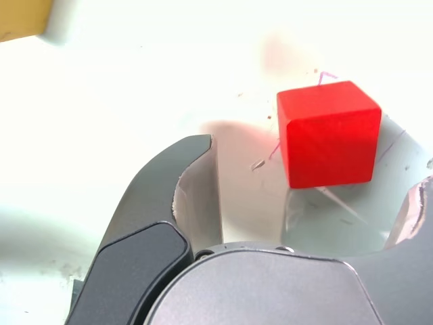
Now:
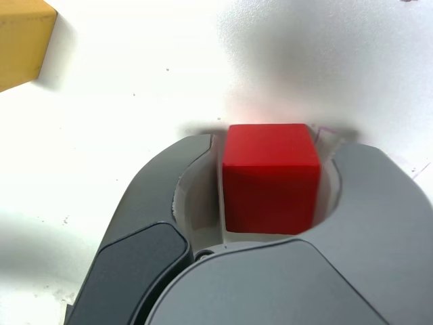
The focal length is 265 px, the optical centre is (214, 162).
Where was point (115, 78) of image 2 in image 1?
[121, 28]
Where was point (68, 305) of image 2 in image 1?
[75, 281]
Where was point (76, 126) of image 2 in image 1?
[82, 83]
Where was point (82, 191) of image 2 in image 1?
[89, 154]
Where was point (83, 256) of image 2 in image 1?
[90, 226]
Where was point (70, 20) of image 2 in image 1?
out of view
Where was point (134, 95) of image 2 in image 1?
[140, 45]
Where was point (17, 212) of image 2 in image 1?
[22, 182]
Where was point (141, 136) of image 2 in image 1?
[147, 89]
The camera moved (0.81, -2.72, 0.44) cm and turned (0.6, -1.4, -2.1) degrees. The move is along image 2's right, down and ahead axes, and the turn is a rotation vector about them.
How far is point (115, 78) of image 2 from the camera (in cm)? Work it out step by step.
Same point in image 1: (121, 28)
Lens distortion: small
Without the rotation = (121, 28) rotated by (-0.6, 1.4, 2.1) degrees = (134, 29)
Disparity in y = 29 - 78 = -49 px
Pixels from centre = 29 - 162 = -133 px
Depth = (focal length × move down - pixels from centre × move ahead) / disparity = (265 × (-2.72) - (-133) × 0.44) / (-49) = (-720.8 - (-58.52)) / (-49) = -662.28 / (-49) = 13.5 cm
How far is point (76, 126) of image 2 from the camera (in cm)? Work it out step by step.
Same point in image 1: (82, 83)
Lens distortion: small
Without the rotation = (82, 83) rotated by (-0.6, 1.4, 2.1) degrees = (93, 82)
Disparity in y = 82 - 126 = -44 px
Pixels from centre = 82 - 162 = -80 px
Depth = (focal length × move down - pixels from centre × move ahead) / disparity = (265 × (-2.72) - (-80) × 0.44) / (-44) = (-720.8 - (-35.2)) / (-44) = -685.6 / (-44) = 15.6 cm
